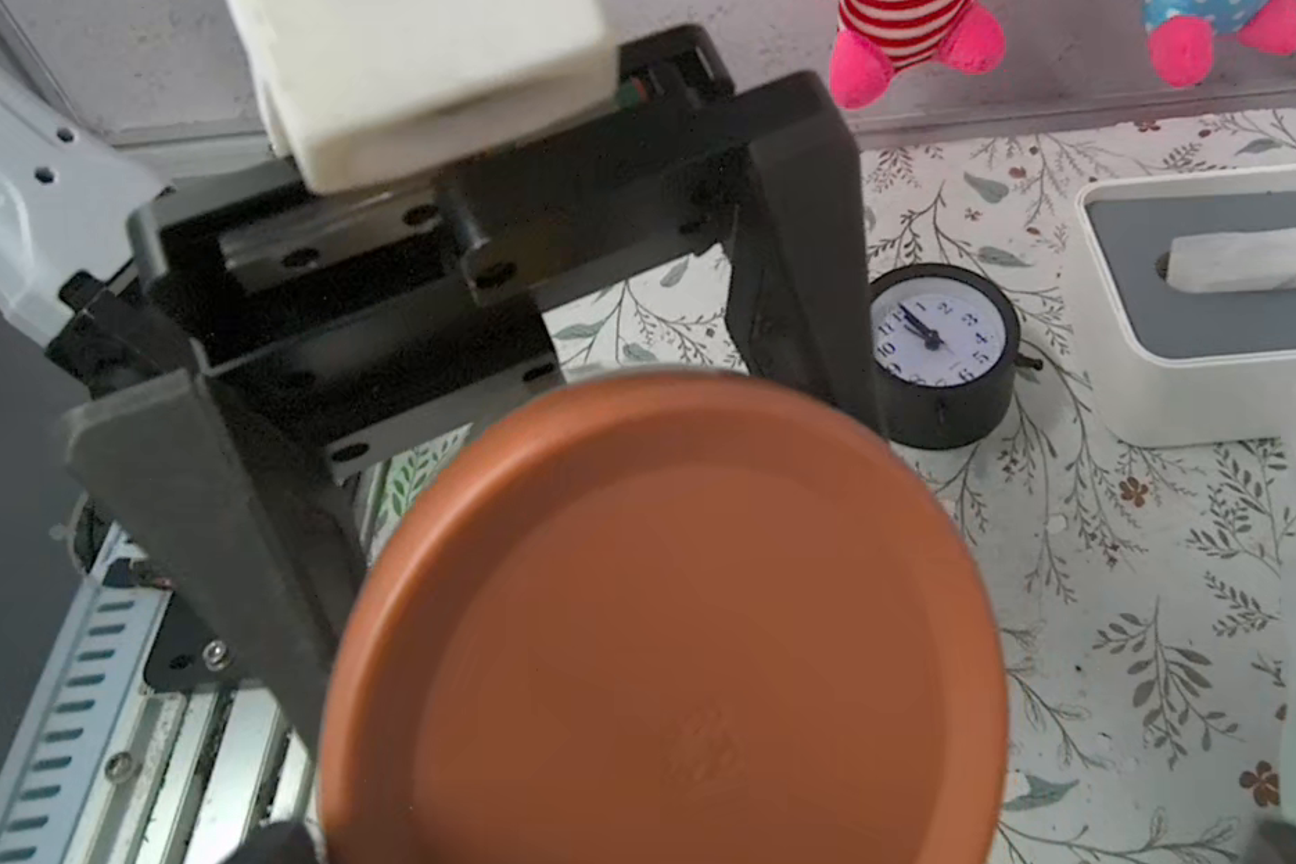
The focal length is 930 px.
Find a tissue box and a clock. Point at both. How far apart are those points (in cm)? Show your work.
Tissue box: pixel (1203, 365), depth ≈ 42.3 cm
Clock: pixel (946, 330), depth ≈ 47.8 cm
Offset across the image ≈ 10.9 cm
Depth offset = 47.8 − 42.3 = 5.5 cm
Total distance = √(offset across the image² + depth offset²) = √(10.9² + 5.5²) = 12.2 cm
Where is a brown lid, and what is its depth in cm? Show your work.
Position in the image: (668, 712)
Edge pixels: (339, 663), (986, 851)
Span in pixels = √((986 − 339)² + (851 − 663)²) = 674 px
True span ≈ 7.6 cm
Distance from the camera = focal length × true span ÷ span in pixels = 930 × 7.6 ÷ 674 = 10.5 cm
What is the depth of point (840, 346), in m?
0.171
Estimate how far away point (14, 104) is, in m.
0.328
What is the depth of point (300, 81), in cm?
7.6
